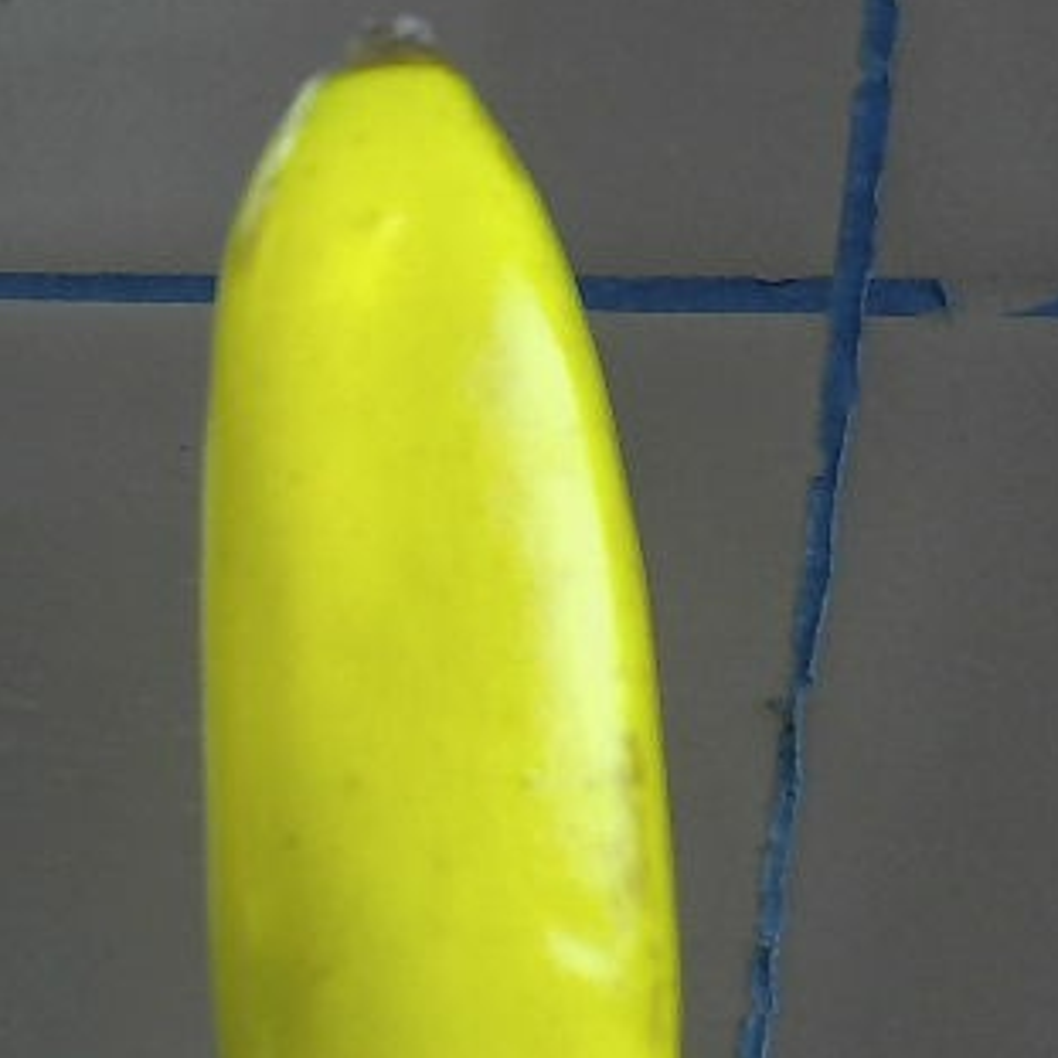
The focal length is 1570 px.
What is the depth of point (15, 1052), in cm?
53.2
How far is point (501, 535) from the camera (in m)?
0.112
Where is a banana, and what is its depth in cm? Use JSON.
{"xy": [433, 746], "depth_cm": 11.0}
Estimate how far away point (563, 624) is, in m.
0.112
